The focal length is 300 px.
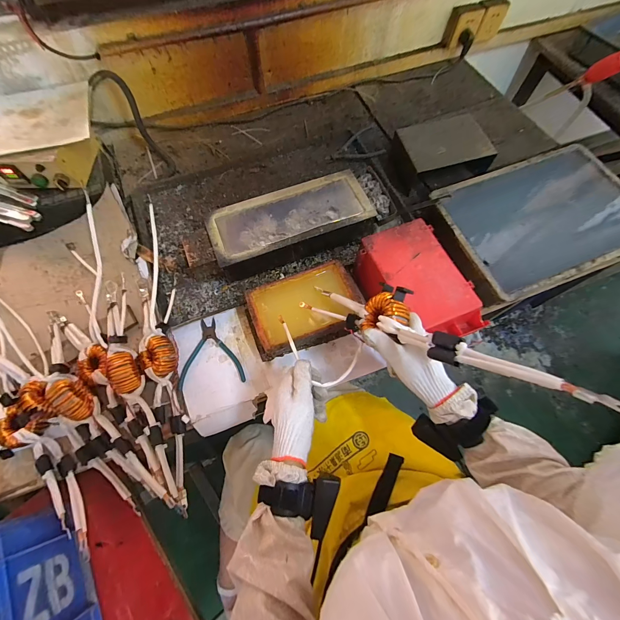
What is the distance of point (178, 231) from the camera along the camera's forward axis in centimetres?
71.9

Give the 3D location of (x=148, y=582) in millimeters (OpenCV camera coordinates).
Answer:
(-282, 474, 522)

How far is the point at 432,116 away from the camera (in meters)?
0.929

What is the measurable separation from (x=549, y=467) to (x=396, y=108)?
99.3 centimetres

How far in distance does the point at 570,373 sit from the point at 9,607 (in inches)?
78.63

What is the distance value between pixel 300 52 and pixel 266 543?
1100 millimetres

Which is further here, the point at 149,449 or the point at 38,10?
the point at 38,10

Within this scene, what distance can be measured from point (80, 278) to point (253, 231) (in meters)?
0.437

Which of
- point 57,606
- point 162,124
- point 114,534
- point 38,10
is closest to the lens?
point 57,606

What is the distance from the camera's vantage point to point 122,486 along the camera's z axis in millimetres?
533

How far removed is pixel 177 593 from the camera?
52.0 cm

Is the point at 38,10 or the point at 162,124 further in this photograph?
the point at 162,124

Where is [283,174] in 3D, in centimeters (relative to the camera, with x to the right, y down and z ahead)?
(-6.8, -35.4, 78.6)

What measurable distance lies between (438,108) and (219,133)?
2.242 ft

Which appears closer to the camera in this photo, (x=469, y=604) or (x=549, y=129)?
(x=469, y=604)

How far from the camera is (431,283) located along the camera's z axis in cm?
53.6

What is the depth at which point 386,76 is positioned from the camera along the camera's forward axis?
97.2 centimetres

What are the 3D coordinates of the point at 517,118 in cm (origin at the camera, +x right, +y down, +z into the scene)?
(61.6, -56.7, 89.0)

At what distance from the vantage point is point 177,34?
2.330ft

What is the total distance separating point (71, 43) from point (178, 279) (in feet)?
1.891

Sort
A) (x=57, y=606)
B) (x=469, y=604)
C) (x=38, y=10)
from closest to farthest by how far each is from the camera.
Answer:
(x=469, y=604)
(x=57, y=606)
(x=38, y=10)

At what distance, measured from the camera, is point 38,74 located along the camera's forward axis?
2.290ft

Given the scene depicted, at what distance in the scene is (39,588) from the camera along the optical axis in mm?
444
